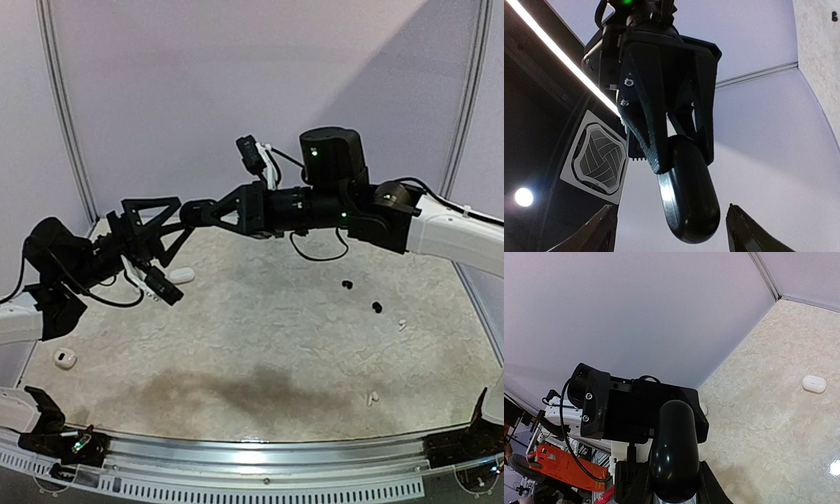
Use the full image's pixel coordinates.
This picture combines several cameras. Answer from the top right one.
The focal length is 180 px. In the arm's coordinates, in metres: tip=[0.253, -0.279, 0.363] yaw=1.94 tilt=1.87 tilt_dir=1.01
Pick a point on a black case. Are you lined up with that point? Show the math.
Black case: pixel (690, 199)
Going straight down, the gripper lands at: (673, 216)
Offset right in the picture ≈ -0.010 m, after correcting for the viewing angle (in raw pixels, the point is right of the landing spot)
Offset up in the picture ≈ -0.010 m, after correcting for the viewing angle (in raw pixels, the point is above the landing spot)
Picture right, in the arm's axes = (cos(yaw), sin(yaw)) = (cos(1.94), sin(1.94)) = (-0.361, 0.933)
Picture up, in the arm's axes = (-sin(yaw), cos(yaw)) = (-0.933, -0.361)
Move = offset right * picture right + offset up * picture up = -0.010 * (-0.361, 0.933) + (-0.010) * (-0.933, -0.361) = (0.013, -0.006) m
New position = tip + move = (0.253, -0.279) + (0.013, -0.006) = (0.266, -0.285) m
Length of the move = sqrt(0.013^2 + (-0.006)^2) = 0.014 m
Lined up (within 0.02 m)? 0.014 < 0.02, so yes
